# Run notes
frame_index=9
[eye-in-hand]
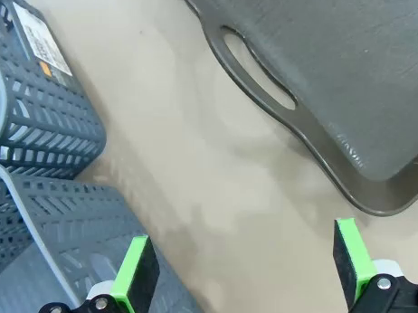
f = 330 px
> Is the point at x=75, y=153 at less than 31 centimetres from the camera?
Yes.
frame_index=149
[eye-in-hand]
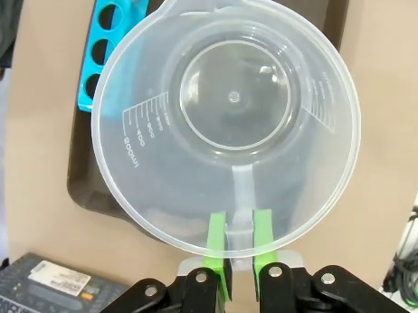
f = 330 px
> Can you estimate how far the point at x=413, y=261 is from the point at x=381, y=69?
42.1 centimetres.
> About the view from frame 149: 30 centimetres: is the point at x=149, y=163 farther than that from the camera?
No.
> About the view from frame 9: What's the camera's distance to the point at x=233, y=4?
25.3 centimetres.
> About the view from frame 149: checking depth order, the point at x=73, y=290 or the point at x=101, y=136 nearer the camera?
The point at x=101, y=136.
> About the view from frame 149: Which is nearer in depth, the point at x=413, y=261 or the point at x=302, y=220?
The point at x=302, y=220.
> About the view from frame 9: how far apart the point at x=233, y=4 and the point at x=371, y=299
24.2 centimetres.
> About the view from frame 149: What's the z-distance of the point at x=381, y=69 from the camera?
36.6 centimetres.
